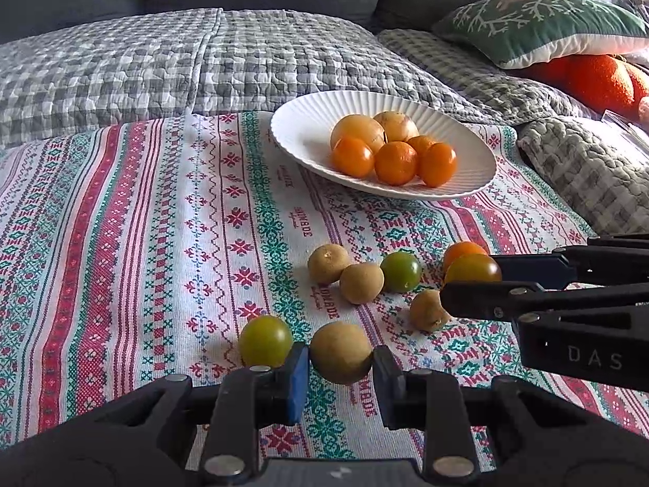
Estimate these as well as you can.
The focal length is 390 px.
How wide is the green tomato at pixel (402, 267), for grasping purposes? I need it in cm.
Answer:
2.5 cm
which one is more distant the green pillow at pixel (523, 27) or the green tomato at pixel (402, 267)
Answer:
the green pillow
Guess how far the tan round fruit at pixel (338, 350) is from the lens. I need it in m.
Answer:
0.145 m
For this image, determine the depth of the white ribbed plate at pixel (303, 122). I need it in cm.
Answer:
35.7 cm
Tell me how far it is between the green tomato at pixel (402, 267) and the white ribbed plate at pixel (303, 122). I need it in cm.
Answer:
19.3 cm
